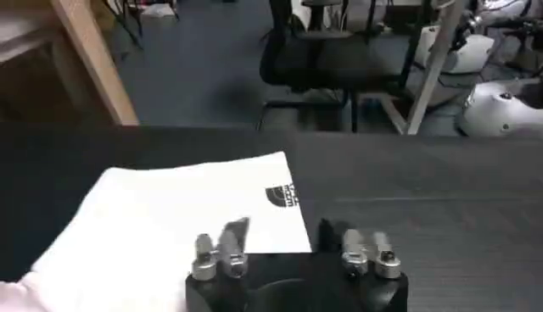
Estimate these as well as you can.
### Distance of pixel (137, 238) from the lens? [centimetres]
Estimated at 22.0 cm.

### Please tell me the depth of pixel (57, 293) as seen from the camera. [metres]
Approximately 0.185 m.

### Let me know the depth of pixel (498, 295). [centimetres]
The depth is 18.5 cm.

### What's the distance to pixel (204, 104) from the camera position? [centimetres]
Pixel (204, 104) sits about 207.4 cm away.

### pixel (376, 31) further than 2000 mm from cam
Yes

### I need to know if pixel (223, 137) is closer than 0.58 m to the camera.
Yes

